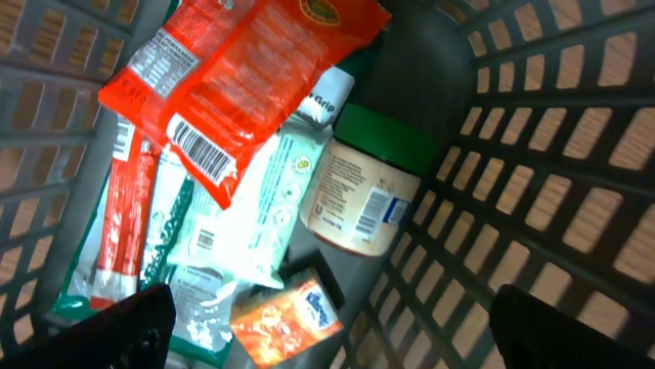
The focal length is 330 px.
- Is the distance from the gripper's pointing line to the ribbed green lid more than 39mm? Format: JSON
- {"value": false}
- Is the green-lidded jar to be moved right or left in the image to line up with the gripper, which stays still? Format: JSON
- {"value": "left"}
